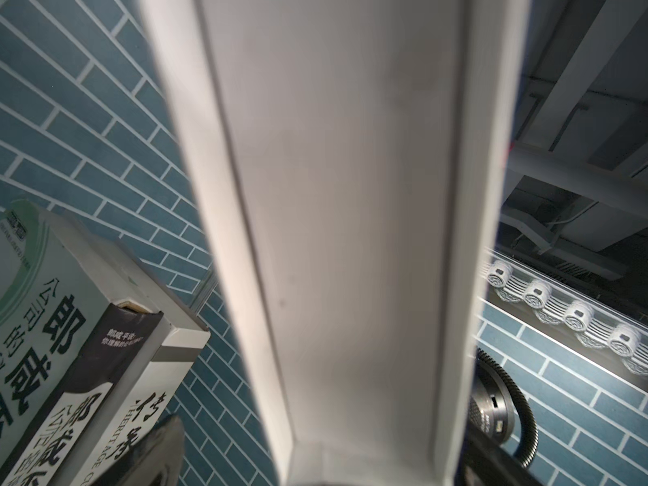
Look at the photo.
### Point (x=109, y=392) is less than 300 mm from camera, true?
yes

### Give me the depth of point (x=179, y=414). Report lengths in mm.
698 mm

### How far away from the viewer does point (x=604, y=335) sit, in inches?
22.3 in

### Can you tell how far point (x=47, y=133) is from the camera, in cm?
39.4 cm

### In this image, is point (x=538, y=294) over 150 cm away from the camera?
no

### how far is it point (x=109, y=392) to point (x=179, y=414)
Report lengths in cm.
68.0 cm

